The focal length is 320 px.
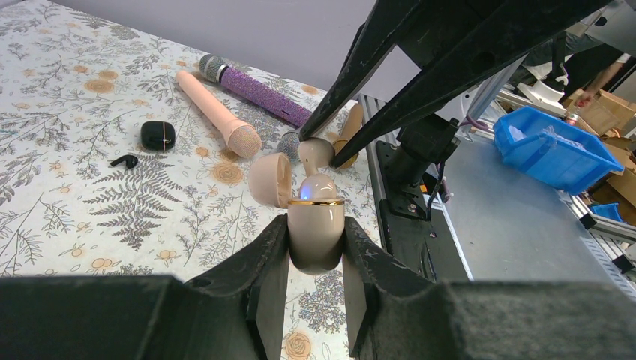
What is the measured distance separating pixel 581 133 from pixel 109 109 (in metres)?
1.052

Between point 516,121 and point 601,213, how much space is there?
230.7cm

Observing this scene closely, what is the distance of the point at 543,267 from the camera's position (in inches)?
21.67

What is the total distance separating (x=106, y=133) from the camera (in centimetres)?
44.5

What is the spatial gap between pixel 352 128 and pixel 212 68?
0.287 m

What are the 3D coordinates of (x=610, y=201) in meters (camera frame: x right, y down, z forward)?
(2.593, 0.160, 2.845)

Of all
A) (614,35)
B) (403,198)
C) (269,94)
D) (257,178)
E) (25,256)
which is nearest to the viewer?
(257,178)

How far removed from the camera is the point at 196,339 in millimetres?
47

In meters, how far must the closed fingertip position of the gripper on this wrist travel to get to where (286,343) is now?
0.224

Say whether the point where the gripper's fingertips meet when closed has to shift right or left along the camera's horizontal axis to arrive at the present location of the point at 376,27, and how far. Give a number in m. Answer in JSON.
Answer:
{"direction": "right", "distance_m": 0.025}

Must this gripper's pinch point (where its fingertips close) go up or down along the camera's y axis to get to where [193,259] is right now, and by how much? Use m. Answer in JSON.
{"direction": "down", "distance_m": 0.065}

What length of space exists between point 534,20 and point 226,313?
0.124 metres

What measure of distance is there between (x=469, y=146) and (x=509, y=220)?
10.02 inches

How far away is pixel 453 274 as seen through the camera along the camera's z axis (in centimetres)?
46.3

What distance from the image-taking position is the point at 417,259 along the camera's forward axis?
1.522ft

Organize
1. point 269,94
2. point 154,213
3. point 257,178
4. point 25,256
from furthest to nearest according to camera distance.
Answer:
point 269,94 → point 154,213 → point 25,256 → point 257,178

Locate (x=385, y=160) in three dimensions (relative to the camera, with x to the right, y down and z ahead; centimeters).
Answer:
(12.4, -4.3, 60.9)

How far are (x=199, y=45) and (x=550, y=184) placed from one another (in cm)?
91.9

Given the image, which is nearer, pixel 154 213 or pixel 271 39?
pixel 154 213

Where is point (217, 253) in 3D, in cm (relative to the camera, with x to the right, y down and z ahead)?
(-11.6, 8.0, 36.8)

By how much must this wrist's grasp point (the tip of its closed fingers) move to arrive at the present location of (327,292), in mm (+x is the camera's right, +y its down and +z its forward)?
(11, 109, 228)

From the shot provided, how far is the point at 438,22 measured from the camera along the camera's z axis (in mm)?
147

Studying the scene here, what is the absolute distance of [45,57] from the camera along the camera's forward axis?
519 mm

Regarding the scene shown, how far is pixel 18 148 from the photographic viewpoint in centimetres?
38.0

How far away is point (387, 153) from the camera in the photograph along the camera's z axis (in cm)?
63.2

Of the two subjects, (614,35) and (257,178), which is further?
(614,35)

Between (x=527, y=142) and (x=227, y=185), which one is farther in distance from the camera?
(x=527, y=142)
